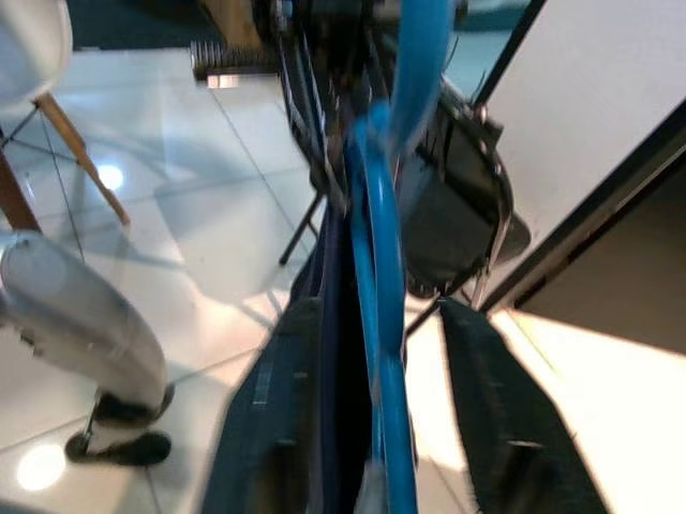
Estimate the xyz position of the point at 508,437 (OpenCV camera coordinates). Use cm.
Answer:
(2.6, 2.9, 6.8)

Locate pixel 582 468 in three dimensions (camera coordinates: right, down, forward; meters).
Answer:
(0.035, 0.031, 0.063)

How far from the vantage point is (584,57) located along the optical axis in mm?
820

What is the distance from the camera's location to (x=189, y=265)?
1.126 m

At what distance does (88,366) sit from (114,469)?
456 mm

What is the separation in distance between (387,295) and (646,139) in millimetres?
896

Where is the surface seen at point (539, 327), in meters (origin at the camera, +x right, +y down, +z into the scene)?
(0.556, 0.204, 1.215)

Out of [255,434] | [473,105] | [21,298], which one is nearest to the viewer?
[255,434]

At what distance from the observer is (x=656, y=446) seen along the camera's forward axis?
3.534 ft

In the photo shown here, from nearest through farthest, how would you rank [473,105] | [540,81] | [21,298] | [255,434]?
1. [255,434]
2. [21,298]
3. [473,105]
4. [540,81]

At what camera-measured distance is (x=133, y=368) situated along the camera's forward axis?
0.538 m

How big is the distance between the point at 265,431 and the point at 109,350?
504 mm

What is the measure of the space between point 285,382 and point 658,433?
138.1cm

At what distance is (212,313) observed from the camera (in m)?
1.062

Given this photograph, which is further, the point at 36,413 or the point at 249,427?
the point at 36,413

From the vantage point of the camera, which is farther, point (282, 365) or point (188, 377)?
point (188, 377)

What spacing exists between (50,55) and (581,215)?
1086 millimetres

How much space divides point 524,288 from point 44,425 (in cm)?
113.7

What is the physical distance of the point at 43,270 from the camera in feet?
1.317

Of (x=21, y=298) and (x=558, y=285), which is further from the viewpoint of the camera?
(x=558, y=285)

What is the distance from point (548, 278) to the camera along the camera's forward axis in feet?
3.588

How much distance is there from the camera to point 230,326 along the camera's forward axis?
3.453ft

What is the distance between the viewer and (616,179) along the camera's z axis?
32.31 inches
